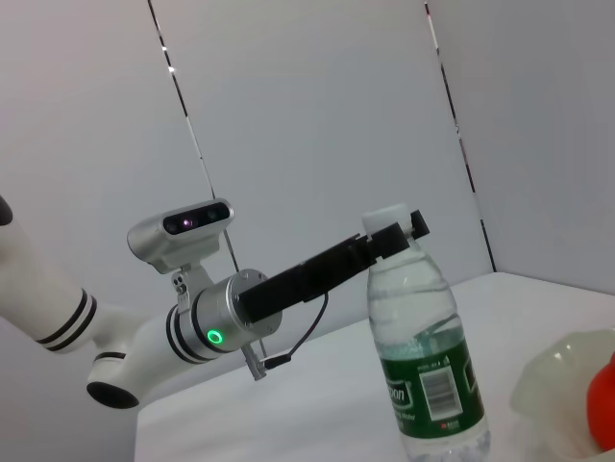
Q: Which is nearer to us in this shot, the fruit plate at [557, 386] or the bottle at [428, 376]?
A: The bottle
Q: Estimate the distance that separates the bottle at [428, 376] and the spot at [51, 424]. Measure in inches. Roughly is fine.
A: 26 inches
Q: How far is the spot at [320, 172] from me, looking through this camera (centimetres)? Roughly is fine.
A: 89 centimetres
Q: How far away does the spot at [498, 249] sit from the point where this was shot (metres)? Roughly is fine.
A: 0.94 metres
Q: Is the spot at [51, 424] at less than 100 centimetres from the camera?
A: Yes
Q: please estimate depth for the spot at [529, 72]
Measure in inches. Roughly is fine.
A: 29 inches
